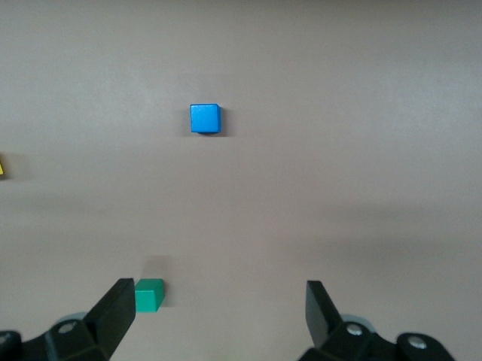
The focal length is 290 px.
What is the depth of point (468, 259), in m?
0.592
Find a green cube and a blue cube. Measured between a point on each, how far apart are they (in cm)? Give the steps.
Green cube: pixel (149, 294), depth ≈ 57.8 cm
Blue cube: pixel (205, 119), depth ≈ 52.1 cm
Offset in the image plane ≈ 35.8 cm
Depth offset = 57.8 - 52.1 = 5.7 cm
Total distance = √(offset in the image plane² + depth offset²) = √(35.8² + 5.7²) = 36.3 cm
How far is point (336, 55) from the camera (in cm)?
54.2
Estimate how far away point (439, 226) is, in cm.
58.4
